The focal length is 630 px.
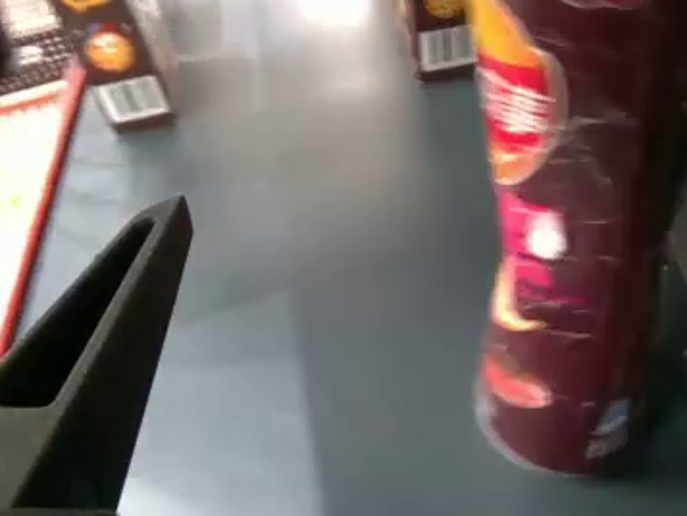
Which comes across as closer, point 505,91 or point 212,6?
point 505,91

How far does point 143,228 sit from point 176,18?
49.2 cm

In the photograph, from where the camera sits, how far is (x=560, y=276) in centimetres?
15.8

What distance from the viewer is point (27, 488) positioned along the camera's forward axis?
0.232ft

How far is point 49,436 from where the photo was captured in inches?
2.99

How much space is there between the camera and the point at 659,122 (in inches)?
4.81

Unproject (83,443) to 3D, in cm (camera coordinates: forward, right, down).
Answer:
(8.3, -3.3, 2.3)

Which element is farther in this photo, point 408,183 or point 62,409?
point 408,183

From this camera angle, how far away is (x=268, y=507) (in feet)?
0.801

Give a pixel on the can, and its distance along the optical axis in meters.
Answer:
(578, 258), 0.152 meters

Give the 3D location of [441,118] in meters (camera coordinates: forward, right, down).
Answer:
(0.382, 0.061, -0.086)

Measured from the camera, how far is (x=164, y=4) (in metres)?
0.519

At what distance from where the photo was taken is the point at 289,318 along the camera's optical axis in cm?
30.3

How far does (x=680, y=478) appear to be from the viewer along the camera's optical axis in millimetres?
220

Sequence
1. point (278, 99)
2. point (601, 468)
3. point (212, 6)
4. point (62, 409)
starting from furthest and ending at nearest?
point (212, 6), point (278, 99), point (601, 468), point (62, 409)

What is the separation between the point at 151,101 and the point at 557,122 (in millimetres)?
345

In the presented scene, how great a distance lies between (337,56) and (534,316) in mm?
334

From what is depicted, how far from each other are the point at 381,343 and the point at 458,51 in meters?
0.208
